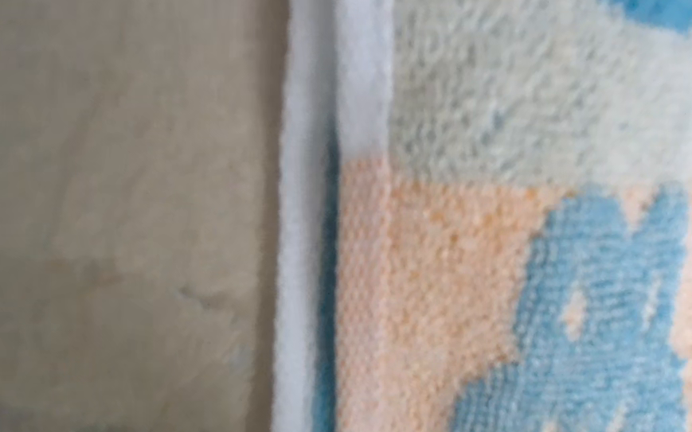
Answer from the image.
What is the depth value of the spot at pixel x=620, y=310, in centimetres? ~9 cm
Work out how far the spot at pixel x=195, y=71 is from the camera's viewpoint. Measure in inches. ~3 in
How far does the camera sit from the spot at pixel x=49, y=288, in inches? ~3 in
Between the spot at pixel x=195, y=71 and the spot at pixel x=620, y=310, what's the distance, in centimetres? ~7 cm
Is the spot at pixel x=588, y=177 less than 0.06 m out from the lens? no
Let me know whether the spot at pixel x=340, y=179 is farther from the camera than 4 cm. yes
